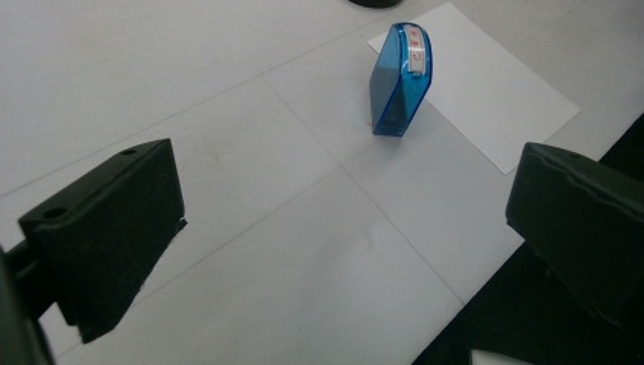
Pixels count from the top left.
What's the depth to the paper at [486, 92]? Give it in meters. 0.260 m
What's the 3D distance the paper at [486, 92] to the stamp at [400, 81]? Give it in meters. 0.116 m
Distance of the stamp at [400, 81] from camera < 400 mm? Yes
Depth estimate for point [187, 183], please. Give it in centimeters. 19.3 cm
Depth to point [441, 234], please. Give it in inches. 7.9 in
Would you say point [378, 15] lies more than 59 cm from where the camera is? No
